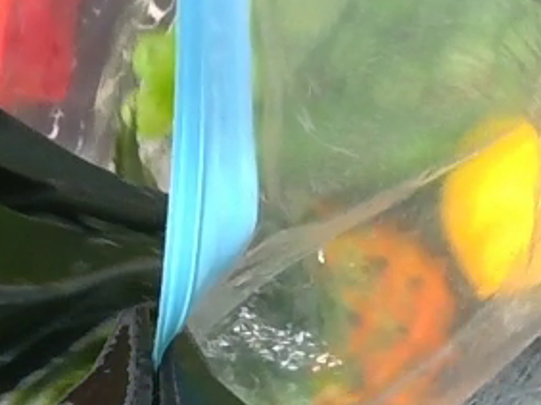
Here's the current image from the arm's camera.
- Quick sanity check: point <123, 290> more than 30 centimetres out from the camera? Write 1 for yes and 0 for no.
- 0
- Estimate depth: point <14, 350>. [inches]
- Approximately 5.9 inches
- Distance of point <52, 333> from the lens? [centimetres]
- Approximately 15.7 centimetres
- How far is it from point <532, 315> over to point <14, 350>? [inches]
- Approximately 8.8 inches
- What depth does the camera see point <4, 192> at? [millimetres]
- Approximately 127 millimetres
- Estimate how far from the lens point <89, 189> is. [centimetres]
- Approximately 14.8 centimetres
